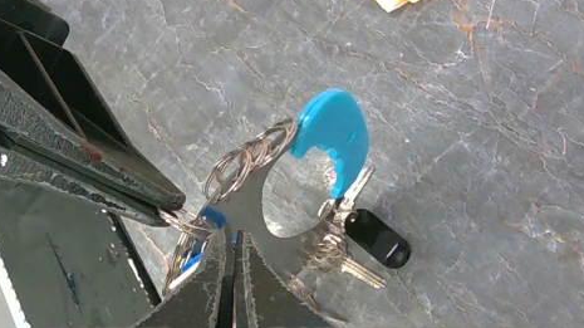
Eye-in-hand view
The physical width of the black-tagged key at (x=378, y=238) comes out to 21 millimetres.
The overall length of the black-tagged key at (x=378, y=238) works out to 46 millimetres.
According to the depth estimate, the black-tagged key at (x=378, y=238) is 315 millimetres from the camera.
